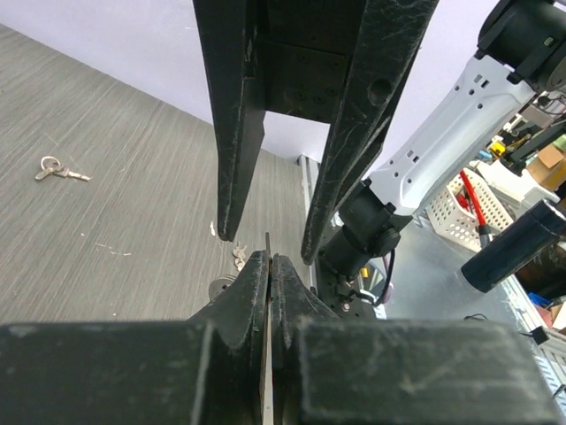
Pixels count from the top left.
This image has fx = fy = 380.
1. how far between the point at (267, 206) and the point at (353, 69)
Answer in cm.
49.6 centimeters
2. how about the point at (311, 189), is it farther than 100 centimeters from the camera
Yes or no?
no
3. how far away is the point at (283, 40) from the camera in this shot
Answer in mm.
The point at (283, 40) sits about 161 millimeters away.
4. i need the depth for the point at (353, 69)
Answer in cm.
The point at (353, 69) sits about 13.6 centimeters away.
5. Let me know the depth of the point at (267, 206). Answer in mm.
Approximately 628 millimeters.
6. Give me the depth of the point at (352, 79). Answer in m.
Roughly 0.138 meters from the viewpoint.
